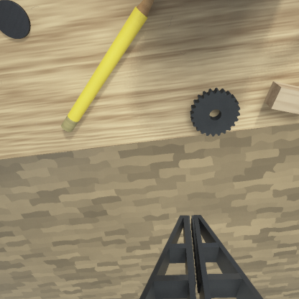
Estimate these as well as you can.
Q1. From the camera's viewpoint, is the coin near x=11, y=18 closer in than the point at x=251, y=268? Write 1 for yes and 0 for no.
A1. 1

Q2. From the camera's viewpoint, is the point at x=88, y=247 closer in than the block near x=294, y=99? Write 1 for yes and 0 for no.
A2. 0

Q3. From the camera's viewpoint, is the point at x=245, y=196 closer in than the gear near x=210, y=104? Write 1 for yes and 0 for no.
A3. 0

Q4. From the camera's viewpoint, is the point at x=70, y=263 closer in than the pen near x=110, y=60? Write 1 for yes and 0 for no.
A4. 0

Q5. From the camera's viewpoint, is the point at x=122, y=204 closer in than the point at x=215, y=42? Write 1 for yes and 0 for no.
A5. 0

